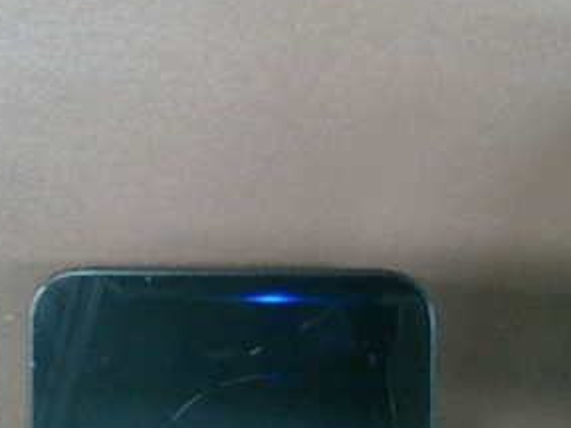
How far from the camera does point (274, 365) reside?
13.7 cm

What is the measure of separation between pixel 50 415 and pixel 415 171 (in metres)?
0.087

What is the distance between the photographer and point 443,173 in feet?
0.531

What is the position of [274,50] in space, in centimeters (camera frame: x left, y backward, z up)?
(0.2, -15.8, 3.3)

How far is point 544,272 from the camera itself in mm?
165

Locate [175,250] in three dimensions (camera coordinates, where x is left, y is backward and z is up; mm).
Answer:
(23, -160, -8)

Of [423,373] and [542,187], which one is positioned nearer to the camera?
[423,373]

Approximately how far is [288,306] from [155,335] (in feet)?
0.080

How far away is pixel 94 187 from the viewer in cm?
15.8

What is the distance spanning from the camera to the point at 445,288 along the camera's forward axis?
0.164 metres

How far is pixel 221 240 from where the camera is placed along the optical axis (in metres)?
0.160

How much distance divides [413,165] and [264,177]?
0.031 meters

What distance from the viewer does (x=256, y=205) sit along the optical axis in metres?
0.160

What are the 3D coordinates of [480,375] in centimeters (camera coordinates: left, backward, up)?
(-4.3, -16.6, -3.6)

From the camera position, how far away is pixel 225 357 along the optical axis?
0.137m

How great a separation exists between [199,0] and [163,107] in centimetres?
2.2

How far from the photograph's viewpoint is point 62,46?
0.511 feet

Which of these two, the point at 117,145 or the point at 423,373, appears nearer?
the point at 423,373

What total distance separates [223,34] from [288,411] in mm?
76

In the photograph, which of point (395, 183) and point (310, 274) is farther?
point (395, 183)
